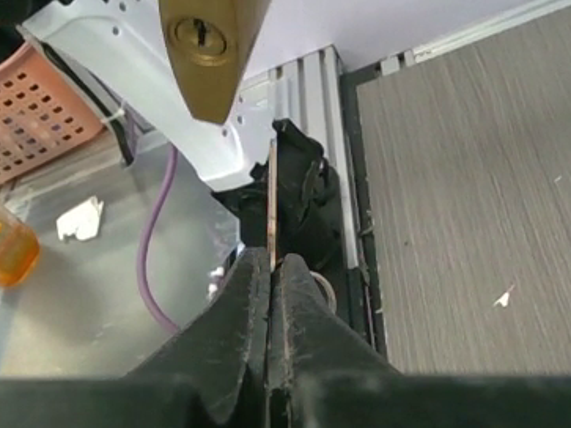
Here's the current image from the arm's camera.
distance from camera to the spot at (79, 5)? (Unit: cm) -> 42.1
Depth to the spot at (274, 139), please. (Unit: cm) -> 54.2
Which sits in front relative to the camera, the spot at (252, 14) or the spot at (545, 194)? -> spot at (252, 14)
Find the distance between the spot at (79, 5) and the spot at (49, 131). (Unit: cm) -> 55.6
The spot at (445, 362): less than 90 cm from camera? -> yes
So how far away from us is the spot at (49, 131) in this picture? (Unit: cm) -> 94.0
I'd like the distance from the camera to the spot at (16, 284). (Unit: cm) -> 84.6
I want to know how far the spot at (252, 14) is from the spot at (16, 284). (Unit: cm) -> 78.0
